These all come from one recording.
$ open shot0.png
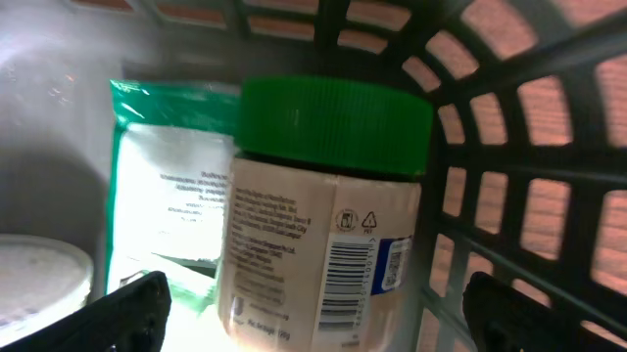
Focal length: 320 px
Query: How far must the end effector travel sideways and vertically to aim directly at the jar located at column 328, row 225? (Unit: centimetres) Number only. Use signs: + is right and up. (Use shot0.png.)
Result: [+0.4, +2.5]
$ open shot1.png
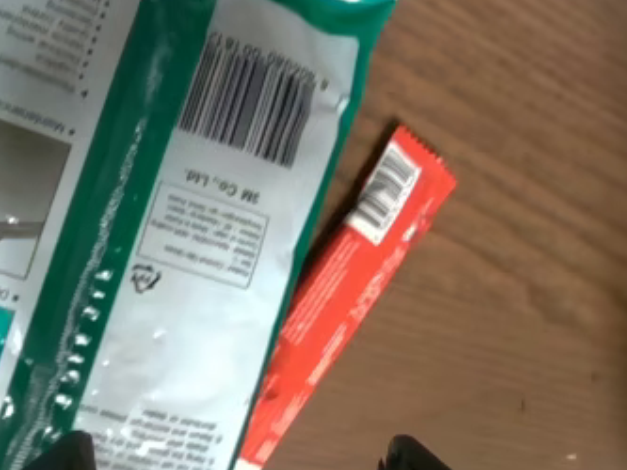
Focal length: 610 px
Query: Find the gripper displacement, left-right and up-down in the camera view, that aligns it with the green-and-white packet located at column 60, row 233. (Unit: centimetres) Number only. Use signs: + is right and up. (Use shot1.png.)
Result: [-4.7, +0.3]
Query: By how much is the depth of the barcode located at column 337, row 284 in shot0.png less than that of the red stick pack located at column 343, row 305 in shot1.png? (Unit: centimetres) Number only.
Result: 12.3
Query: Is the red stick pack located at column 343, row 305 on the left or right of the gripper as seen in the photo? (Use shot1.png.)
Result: right
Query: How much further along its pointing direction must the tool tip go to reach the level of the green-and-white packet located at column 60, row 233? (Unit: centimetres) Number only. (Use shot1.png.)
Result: 8.2
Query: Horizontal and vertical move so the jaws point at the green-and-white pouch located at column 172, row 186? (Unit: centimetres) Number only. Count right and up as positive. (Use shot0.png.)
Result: [-6.2, +0.7]
